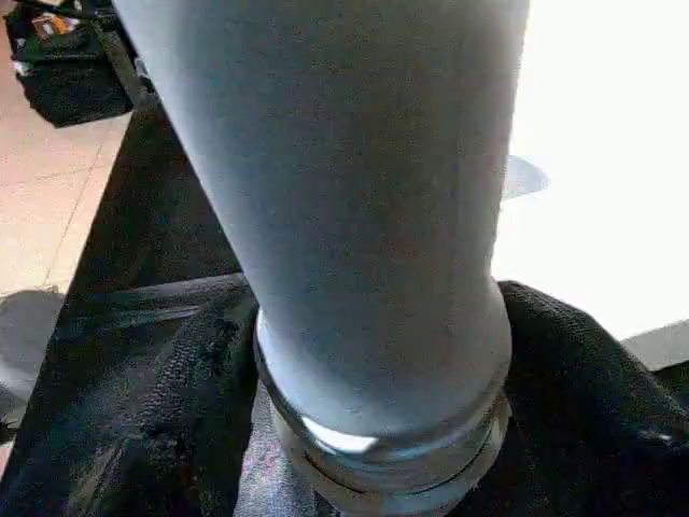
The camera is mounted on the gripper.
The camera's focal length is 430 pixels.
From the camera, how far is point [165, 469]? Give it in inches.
Somewhere near 2.3 inches.
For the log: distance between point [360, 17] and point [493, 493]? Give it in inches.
About 4.8 inches, straight-line.
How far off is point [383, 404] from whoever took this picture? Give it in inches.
The depth is 2.9 inches.
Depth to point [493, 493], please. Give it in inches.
Roughly 4.6 inches from the viewpoint.
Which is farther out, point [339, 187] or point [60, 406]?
My answer is point [60, 406].
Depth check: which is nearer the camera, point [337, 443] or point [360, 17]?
Pretty sure it's point [360, 17].
